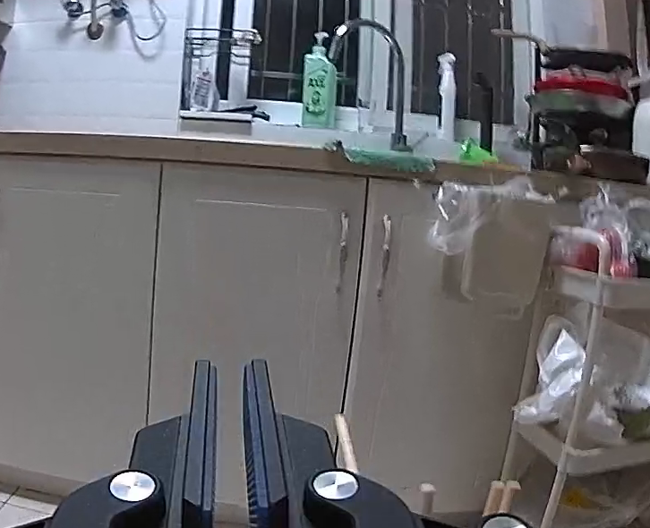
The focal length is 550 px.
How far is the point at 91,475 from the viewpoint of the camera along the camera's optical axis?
40.49 inches

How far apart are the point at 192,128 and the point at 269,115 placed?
0.229 metres

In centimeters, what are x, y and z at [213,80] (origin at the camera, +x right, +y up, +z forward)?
(-31.9, 54.5, 154.6)

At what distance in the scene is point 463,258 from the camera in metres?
0.932

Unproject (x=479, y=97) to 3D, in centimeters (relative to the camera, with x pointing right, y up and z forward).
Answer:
(43.6, 44.5, 142.7)

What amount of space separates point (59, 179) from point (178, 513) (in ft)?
3.291

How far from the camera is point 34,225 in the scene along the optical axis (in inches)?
37.20

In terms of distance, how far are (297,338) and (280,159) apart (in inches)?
12.87

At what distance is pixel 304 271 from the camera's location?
99.6 cm

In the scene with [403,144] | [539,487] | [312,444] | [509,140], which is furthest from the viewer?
[509,140]

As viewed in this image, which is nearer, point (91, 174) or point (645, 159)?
point (91, 174)

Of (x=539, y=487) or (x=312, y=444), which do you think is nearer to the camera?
(x=312, y=444)

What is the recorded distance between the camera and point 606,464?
82.1 centimetres

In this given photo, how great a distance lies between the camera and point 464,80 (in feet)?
5.388

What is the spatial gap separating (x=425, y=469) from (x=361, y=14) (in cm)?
132.1

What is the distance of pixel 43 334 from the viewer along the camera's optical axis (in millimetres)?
974

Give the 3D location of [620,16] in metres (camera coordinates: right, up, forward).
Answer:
(0.994, 0.760, 1.467)

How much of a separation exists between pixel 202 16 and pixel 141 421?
1172mm

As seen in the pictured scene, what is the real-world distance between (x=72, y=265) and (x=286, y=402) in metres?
0.486

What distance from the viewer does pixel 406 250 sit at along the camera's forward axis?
992 millimetres

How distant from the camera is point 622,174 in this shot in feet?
3.485

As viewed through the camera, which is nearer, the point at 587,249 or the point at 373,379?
the point at 587,249

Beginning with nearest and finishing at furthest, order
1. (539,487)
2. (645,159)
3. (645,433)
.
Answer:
1. (645,433)
2. (539,487)
3. (645,159)
